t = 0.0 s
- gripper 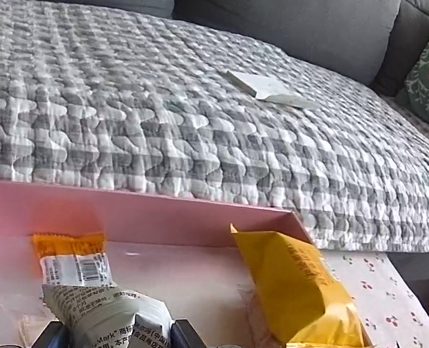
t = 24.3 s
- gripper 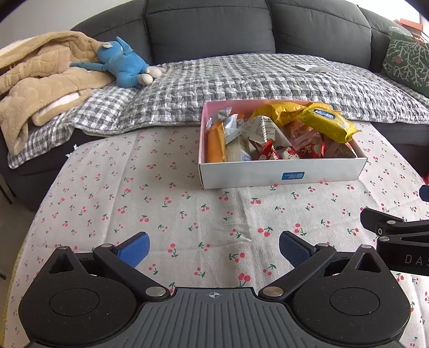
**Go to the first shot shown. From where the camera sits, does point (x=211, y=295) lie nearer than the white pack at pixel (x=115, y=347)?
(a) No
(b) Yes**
a

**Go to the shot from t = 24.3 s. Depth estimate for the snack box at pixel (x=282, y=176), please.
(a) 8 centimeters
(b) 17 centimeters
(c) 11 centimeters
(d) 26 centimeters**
d

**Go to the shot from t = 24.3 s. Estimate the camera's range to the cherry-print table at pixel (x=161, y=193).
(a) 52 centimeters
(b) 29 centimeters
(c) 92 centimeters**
b

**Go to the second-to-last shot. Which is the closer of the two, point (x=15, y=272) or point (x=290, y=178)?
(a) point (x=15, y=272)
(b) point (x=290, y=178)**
a

